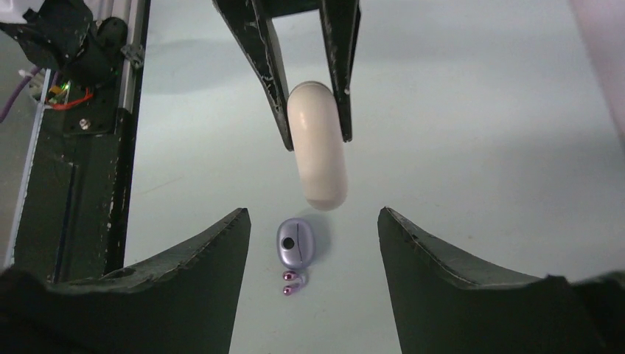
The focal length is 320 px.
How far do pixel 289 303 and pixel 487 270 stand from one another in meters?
0.35

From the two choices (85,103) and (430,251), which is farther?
(85,103)

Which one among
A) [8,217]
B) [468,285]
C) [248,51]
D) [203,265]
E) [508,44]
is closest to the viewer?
[468,285]

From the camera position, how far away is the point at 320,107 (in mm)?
145

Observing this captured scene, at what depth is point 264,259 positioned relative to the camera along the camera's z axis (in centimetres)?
40.8

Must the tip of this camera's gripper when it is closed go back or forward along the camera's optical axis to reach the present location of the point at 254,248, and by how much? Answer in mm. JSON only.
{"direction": "forward", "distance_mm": 263}

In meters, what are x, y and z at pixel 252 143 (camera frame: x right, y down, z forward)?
(-0.090, -0.050, 0.455)

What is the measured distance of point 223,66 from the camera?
493mm

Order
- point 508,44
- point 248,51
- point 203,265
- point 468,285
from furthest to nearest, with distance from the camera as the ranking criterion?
1. point 508,44
2. point 248,51
3. point 203,265
4. point 468,285

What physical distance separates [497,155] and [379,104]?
0.18 metres

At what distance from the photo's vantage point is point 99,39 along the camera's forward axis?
1.613 ft

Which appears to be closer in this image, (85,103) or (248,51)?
(248,51)

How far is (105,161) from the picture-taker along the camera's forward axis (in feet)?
1.45

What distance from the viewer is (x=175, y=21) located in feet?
1.70

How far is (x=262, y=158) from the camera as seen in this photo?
1.472ft

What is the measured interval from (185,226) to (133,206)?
7.9 centimetres

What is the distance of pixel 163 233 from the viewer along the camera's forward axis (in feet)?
1.37

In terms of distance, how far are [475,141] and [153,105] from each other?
0.48 meters

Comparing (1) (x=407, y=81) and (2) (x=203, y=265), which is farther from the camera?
(1) (x=407, y=81)

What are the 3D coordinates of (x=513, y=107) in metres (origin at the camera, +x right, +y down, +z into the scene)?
(0.299, -0.107, 0.474)

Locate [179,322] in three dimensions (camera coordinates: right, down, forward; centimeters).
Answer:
(-3.1, 3.3, 7.3)

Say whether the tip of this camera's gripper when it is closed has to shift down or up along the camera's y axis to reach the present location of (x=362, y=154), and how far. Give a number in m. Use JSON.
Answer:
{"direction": "up", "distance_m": 0.051}

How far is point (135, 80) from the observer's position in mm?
492

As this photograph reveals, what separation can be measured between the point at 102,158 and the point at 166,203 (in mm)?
117

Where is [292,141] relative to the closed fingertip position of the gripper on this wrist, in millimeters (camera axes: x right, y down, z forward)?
(-10, -35, 7)

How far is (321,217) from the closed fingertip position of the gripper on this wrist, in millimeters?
277
